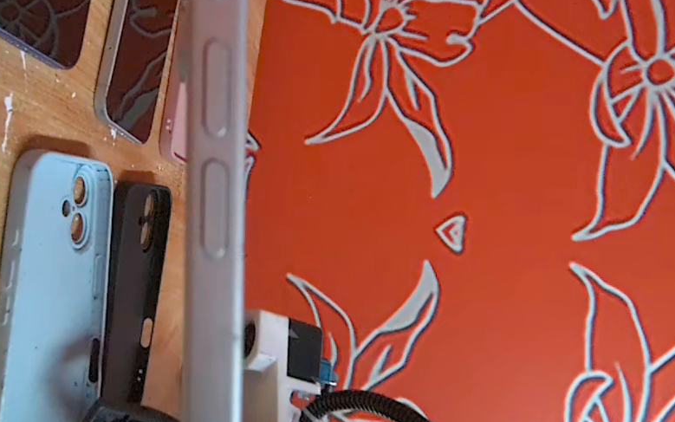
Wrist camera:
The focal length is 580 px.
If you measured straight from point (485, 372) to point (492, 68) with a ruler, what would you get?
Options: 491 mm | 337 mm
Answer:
337 mm
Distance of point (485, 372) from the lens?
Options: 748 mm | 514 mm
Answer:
748 mm
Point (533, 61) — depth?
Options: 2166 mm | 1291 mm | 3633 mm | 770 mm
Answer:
770 mm
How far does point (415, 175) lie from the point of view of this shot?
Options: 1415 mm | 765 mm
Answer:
765 mm
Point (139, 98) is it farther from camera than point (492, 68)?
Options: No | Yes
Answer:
No
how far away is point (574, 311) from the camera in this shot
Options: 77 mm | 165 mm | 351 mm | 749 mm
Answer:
749 mm
